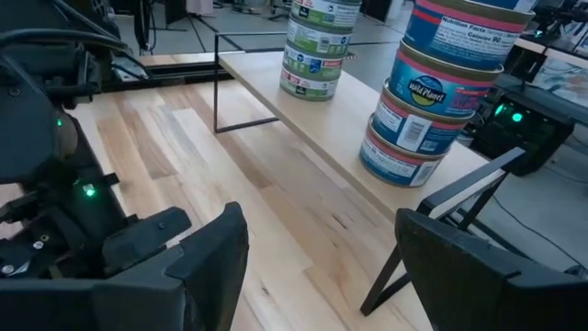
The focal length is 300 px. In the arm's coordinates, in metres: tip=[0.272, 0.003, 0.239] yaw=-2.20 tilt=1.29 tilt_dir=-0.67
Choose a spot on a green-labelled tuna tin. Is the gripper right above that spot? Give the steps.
Green-labelled tuna tin: pixel (319, 41)
Where the gripper would land: below the picture
Gap right in the picture ≈ 0.015 m
Gap up in the picture ≈ 0.308 m
Picture right, in the arm's axes = (cos(yaw), sin(yaw)) = (cos(-2.20), sin(-2.20)) = (-0.589, -0.808)
Picture up, in the arm's axes = (-sin(yaw), cos(yaw)) = (0.808, -0.589)
Move = gap right × picture right + gap up × picture up = 0.015 × (-0.589, -0.808) + 0.308 × (0.808, -0.589) = (0.240, -0.194) m
Goal = tip + move = (0.272, 0.003) + (0.240, -0.194) = (0.512, -0.191) m
Length of the move = √(0.240² + (-0.194)²) = 0.309 m
Lined up (within 0.02 m)? 0.309 ≥ 0.02, so no
